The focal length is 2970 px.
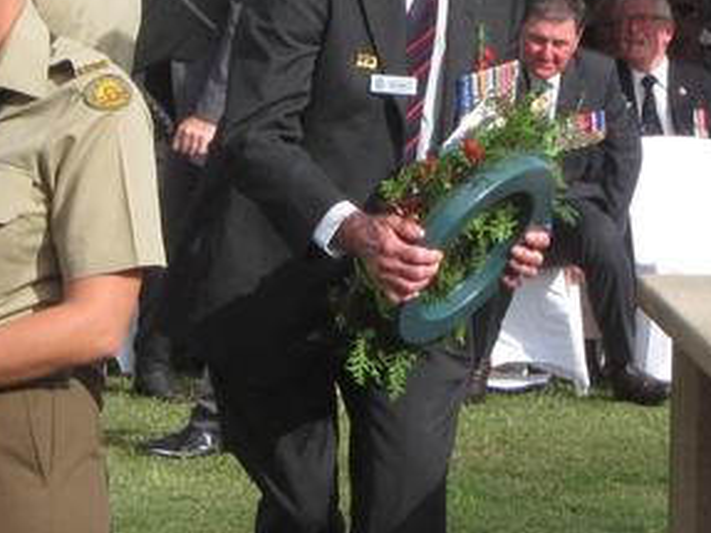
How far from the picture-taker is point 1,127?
4207 mm

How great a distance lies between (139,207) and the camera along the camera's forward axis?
165 inches

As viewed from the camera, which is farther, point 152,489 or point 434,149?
point 152,489

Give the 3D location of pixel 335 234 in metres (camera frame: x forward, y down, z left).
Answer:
(5.35, -0.06, 0.04)

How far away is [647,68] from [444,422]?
601 cm

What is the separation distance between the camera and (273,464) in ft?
18.6

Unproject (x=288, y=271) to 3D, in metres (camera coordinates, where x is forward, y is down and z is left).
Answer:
(5.60, 0.01, 0.13)

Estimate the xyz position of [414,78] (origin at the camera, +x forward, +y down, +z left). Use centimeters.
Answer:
(558, -35, -11)

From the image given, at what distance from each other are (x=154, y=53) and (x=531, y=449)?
111 inches

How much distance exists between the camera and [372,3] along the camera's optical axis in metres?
5.55

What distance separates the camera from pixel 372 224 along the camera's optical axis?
207 inches

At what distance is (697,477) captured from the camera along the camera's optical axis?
4.87 meters

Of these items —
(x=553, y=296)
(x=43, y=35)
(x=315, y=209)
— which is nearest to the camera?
(x=43, y=35)

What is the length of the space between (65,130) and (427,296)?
1257 millimetres

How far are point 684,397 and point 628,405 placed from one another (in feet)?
18.8

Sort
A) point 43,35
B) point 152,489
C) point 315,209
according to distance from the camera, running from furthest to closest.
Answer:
point 152,489 → point 315,209 → point 43,35

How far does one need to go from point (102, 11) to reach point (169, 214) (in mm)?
3837

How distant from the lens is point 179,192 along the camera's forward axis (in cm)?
923

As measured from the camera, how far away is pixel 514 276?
5.52 m

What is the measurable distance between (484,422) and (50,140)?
6.07 metres

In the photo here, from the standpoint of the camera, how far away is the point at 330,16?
18.2 ft

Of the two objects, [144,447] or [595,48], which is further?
[595,48]

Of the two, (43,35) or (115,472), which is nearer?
(43,35)
